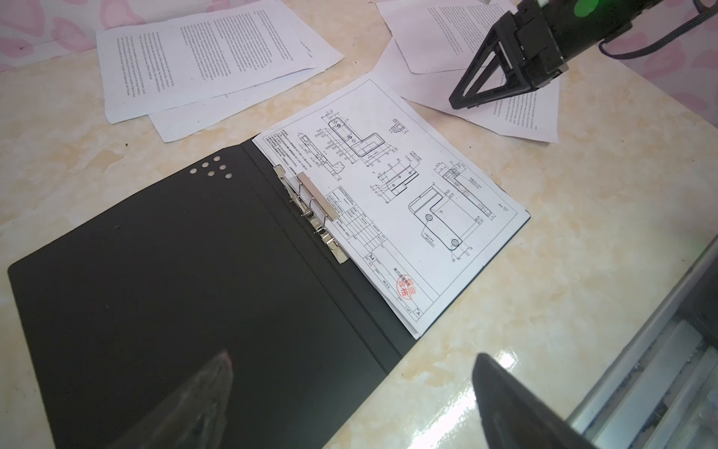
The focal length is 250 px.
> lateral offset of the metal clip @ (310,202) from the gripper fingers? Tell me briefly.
About 0.041 metres to the left, I think.
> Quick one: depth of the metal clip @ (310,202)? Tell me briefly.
Close to 0.283 metres.
